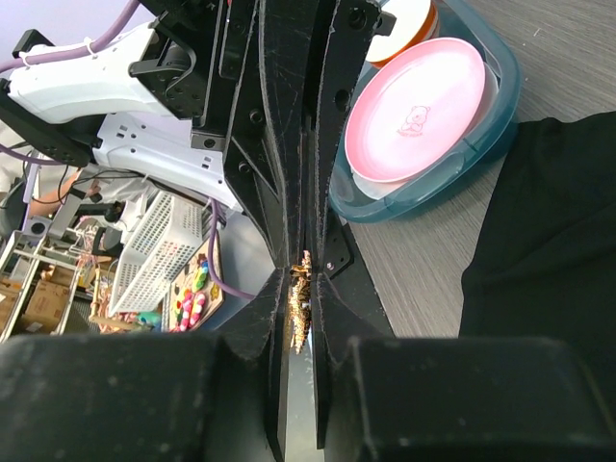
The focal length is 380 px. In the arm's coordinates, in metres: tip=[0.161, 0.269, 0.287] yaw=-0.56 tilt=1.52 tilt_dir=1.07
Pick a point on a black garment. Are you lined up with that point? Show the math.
Black garment: at (540, 278)
Going straight down, the gripper lands at: (539, 388)
Error right in the image: about 0.031 m
Error up in the image: about 0.086 m
Image right, in the arm's axes = (cos(yaw), sin(yaw)) = (cos(-0.56), sin(-0.56)) = (0.847, -0.531)
Image up, in the arm's axes = (-sin(yaw), cos(yaw)) = (0.531, 0.847)
Move = error right * image right + error up * image up = 0.031 * (0.847, -0.531) + 0.086 * (0.531, 0.847) = (0.072, 0.056) m
Target = tip + move = (0.161, 0.269) + (0.072, 0.056) = (0.233, 0.325) m
Length of the move = sqrt(0.072^2 + 0.056^2) = 0.091 m
Lined up (within 0.02 m)? 0.091 >= 0.02, so no
